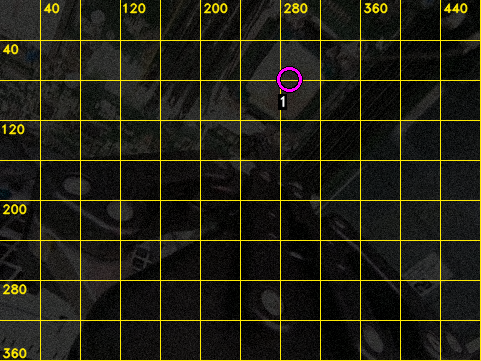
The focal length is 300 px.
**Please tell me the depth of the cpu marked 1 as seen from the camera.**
approximately 7.9 in

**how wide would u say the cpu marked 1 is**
approximately 1.7 in

